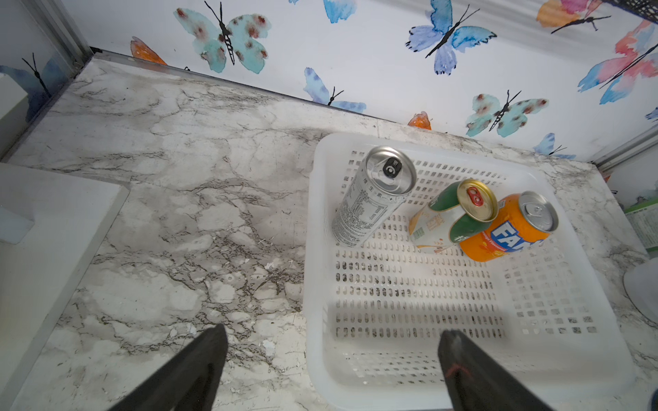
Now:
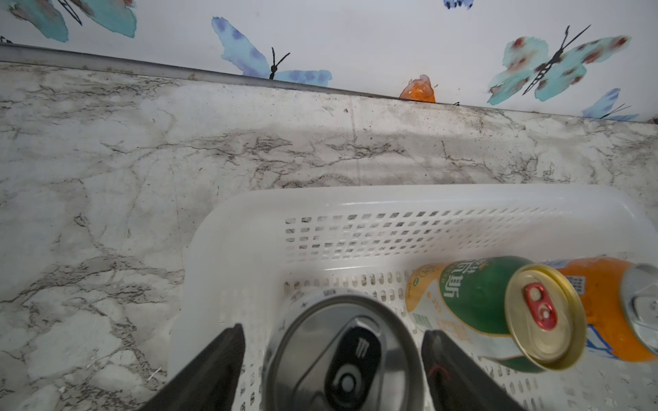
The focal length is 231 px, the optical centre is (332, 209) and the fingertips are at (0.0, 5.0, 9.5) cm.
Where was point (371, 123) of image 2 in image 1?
[389, 135]
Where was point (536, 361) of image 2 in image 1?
[474, 217]
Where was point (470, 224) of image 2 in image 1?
[447, 178]
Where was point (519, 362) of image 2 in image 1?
[465, 217]
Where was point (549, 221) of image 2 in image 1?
[493, 185]
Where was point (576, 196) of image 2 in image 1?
[504, 167]
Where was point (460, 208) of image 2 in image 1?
[439, 162]
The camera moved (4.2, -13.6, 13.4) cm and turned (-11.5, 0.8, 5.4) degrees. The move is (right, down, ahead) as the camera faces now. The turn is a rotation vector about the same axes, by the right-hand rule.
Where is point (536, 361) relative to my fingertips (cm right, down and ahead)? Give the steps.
Same point in image 1: (474, 217)
Lens distortion: small
Corrected for the turn = (474, 217) rotated by (11.5, -0.8, -5.4) degrees = (470, 157)
Parallax in y = 157 - 361 = -204 px
Pixels from centre = 157 - 209 = -52 px
Depth = (focal length * move down - pixels from centre * move ahead) / parallax = (231 * (-13.6) - (-52) * 13.4) / (-204) = (-3141.6 - (-696.8)) / (-204) = -2444.8 / (-204) = 12.0 cm
Right of the camera ~ 10.7 cm
Down from the camera ~ 7.4 cm
From the fingertips = (right, down, depth) - fingertips = (10.7, 7.4, 12.0) - (0.0, 5.0, 9.5) = (10.7, 2.4, 2.5) cm
Between the fingers? no
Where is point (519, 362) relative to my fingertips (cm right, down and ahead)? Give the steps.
Same point in image 1: (465, 217)
Lens distortion: small
Corrected for the turn = (465, 217) rotated by (11.5, -0.8, -5.4) degrees = (461, 158)
Parallax in y = 158 - 362 = -204 px
Pixels from centre = 158 - 209 = -51 px
Depth = (focal length * move down - pixels from centre * move ahead) / parallax = (231 * (-13.6) - (-51) * 13.4) / (-204) = (-3141.6 - (-683.4)) / (-204) = -2458.2 / (-204) = 12.0 cm
Right of the camera ~ 9.7 cm
Down from the camera ~ 7.4 cm
From the fingertips = (right, down, depth) - fingertips = (9.7, 7.4, 12.0) - (0.0, 5.0, 9.5) = (9.7, 2.4, 2.5) cm
Between the fingers? no
